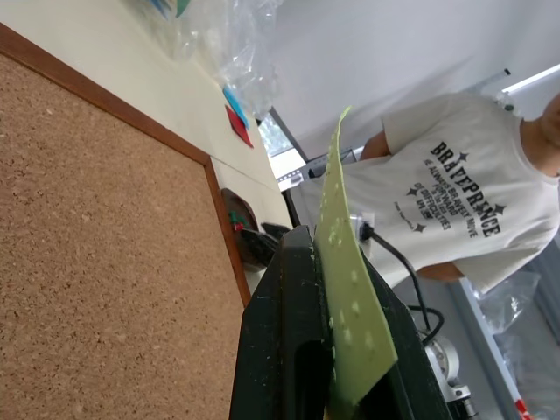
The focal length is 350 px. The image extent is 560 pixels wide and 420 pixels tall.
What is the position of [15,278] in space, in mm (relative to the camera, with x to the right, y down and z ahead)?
(-103, 26, 132)

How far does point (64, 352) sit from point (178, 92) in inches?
12.34

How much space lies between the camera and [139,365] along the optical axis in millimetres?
174

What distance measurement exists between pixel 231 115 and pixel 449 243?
0.644m

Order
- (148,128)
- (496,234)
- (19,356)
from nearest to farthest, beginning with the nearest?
(19,356), (148,128), (496,234)

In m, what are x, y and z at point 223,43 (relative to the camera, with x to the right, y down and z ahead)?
(-0.070, -0.209, 0.425)

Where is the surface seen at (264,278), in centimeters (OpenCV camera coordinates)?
(-0.3, 1.4, 7.4)

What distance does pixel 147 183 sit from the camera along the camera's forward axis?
241mm

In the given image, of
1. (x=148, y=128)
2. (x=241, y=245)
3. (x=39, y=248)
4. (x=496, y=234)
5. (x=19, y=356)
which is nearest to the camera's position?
(x=19, y=356)

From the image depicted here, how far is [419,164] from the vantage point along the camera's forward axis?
0.905 m

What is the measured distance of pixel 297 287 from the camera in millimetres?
68

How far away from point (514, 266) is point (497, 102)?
44.6 cm

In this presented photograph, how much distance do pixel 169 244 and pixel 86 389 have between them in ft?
0.356

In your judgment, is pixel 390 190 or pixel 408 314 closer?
pixel 408 314

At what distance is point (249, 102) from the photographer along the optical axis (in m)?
0.586

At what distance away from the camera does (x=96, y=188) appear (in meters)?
0.192

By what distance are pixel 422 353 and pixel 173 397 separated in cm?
17.0

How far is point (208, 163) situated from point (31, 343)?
0.255m

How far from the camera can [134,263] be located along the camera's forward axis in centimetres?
19.7

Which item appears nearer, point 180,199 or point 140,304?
point 140,304

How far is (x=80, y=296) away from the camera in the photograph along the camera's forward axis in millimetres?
156

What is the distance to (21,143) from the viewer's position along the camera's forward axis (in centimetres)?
15.7

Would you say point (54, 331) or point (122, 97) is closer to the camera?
point (54, 331)
